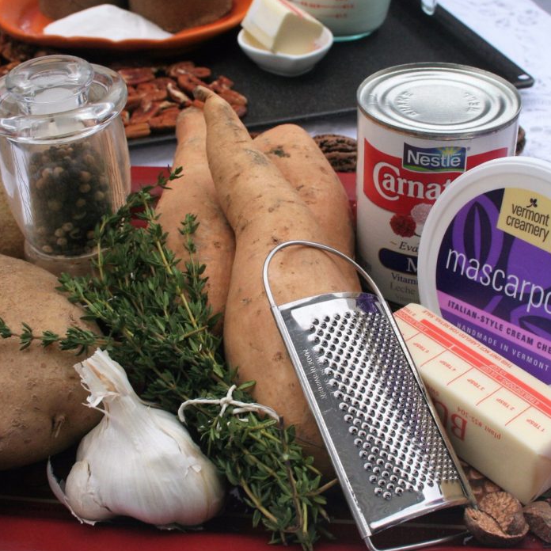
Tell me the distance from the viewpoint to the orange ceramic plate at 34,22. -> 98.1 centimeters.
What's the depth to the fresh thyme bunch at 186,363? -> 53.5 centimeters.
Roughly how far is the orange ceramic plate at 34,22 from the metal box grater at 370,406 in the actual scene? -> 58.1 centimeters.
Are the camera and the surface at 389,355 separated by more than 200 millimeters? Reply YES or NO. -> YES.
